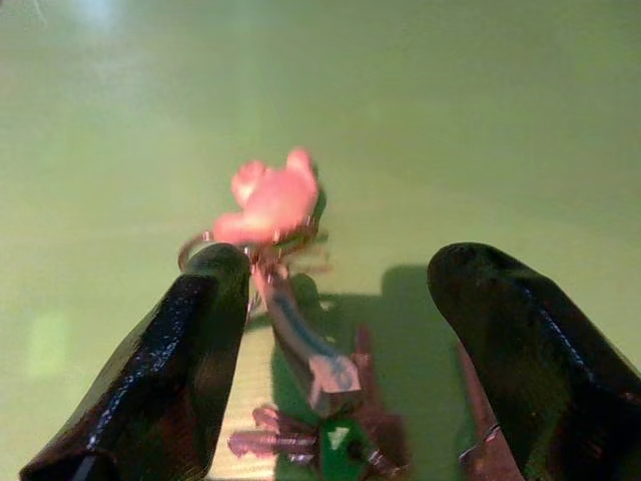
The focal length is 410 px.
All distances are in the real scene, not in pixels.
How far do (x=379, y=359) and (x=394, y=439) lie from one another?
0.077 ft

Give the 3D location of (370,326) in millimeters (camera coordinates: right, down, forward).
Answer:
(17, 30, 136)

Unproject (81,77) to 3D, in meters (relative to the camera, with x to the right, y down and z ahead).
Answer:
(-0.124, -0.083, 0.211)

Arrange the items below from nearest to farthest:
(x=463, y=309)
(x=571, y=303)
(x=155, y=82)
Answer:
1. (x=571, y=303)
2. (x=463, y=309)
3. (x=155, y=82)

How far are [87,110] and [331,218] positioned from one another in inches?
5.38

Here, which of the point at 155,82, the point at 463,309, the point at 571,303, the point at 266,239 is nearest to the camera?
the point at 571,303

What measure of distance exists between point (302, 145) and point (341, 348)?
0.090 meters

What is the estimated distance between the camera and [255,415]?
121 millimetres

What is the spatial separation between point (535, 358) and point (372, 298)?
78 millimetres

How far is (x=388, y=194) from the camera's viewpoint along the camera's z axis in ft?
0.542

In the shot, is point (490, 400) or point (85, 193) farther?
point (85, 193)

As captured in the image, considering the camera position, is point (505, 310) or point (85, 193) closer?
point (505, 310)

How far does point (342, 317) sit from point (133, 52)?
18.5 cm

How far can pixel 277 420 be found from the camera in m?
0.120

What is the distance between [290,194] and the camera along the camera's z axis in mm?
154

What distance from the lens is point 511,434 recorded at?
7.2 centimetres

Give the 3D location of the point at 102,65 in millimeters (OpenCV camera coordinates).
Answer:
(-115, -91, 215)

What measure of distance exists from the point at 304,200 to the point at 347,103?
0.065m

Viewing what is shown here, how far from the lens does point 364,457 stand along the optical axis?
109mm

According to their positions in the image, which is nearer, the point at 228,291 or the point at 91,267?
the point at 228,291

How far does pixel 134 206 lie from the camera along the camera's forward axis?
0.551ft

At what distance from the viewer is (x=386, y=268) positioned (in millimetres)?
148

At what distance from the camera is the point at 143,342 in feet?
0.205
